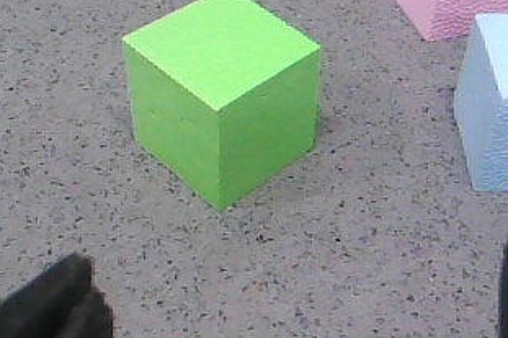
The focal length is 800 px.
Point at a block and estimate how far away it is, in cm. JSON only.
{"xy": [221, 75], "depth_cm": 32.2}
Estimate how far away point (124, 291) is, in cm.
32.0
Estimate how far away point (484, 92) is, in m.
0.357
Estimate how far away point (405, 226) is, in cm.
35.4
